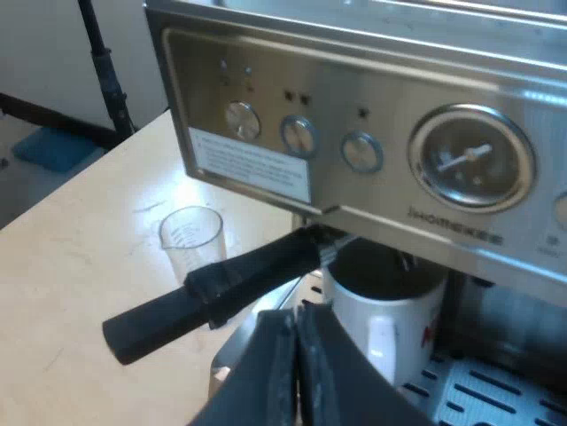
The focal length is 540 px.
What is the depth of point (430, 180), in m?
0.22
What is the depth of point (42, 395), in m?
0.47
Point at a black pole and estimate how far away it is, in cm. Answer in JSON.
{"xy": [106, 71], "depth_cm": 118.2}
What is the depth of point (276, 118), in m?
0.24
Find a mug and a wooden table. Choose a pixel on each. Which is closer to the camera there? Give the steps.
Mug: pixel (381, 311), depth ≈ 32.9 cm
Wooden table: pixel (89, 240), depth ≈ 60.8 cm
Comparison: 32.9 < 60.8
Answer: mug
